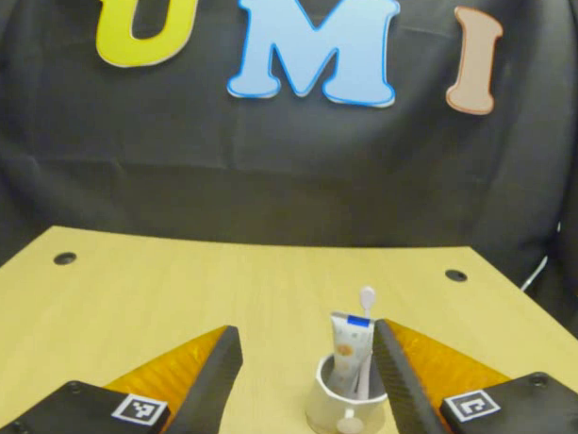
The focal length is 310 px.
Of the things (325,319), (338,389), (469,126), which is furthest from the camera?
(469,126)

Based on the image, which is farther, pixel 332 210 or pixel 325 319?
pixel 332 210

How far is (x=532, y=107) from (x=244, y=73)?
76.5 cm

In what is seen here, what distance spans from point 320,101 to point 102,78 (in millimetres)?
555

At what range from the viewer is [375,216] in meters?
0.742

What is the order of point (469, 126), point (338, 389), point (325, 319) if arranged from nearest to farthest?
point (338, 389) < point (325, 319) < point (469, 126)

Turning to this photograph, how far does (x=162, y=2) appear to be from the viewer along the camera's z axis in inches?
19.28

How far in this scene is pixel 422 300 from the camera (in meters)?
0.525

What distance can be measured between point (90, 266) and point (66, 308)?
13.9cm

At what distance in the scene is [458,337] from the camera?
1.387 ft

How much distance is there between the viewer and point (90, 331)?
34.7cm

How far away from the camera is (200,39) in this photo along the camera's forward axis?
544 mm

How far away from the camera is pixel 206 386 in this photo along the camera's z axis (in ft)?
0.286

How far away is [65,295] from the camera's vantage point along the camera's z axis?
1.320ft

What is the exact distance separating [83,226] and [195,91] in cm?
57.1

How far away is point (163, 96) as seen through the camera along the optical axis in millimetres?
611

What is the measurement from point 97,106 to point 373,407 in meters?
0.860

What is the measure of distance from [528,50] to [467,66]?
0.249 metres

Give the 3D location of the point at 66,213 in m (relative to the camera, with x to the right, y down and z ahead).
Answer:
(-0.688, -0.001, 0.748)

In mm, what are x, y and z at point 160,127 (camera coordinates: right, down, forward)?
(-308, -236, 644)

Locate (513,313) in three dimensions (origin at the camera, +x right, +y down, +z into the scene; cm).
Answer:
(46.0, 23.8, 47.1)

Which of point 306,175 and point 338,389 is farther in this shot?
point 306,175
